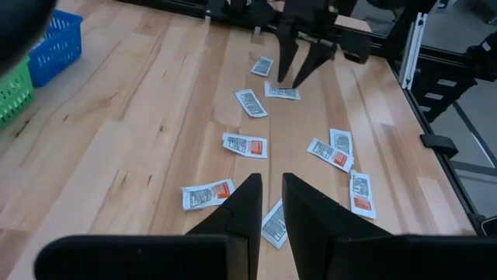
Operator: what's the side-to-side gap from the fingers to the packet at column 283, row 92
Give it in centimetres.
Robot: right 4.5
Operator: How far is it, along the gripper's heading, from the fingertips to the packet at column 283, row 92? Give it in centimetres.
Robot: 33.3
